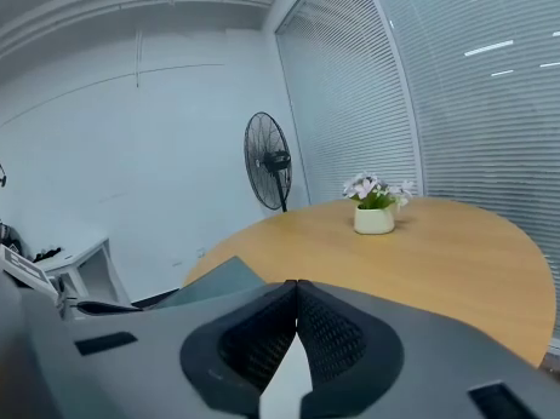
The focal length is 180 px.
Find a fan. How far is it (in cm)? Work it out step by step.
Location: (267, 156)
Opposite edges: (267, 114), (267, 206)
Apparent span = 206 - 114 = 92 px
Actual span ≈ 76.1 cm
Depth = focal length * actual span / apparent span = 180 * 76.1 / 92 = 148.9 cm
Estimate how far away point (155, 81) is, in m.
1.27
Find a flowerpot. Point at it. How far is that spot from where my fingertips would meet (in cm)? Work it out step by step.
Where the fingertips would meet: at (286, 276), depth ≈ 10.7 cm
Flowerpot: at (370, 221), depth ≈ 51.5 cm
Ahead = object depth - fingertip depth = 51.5 - 10.7 = 40.8 cm
Right of the fingertips ≈ 22.0 cm
Down from the fingertips ≈ 3.8 cm
Total distance = sqrt(ahead^2 + right^2 + down^2) = sqrt(40.8^2 + 22.0^2 + 3.8^2) = 46.5 cm
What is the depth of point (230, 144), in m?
1.62
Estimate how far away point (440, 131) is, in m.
0.69
